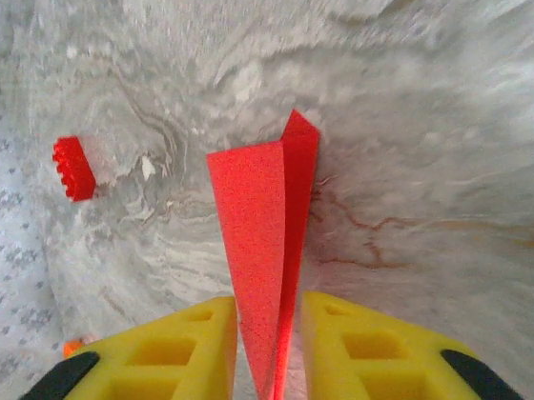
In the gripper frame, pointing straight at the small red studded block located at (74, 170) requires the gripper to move down.
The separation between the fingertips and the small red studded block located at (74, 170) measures 341 mm.
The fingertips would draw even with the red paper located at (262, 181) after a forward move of 77 mm.
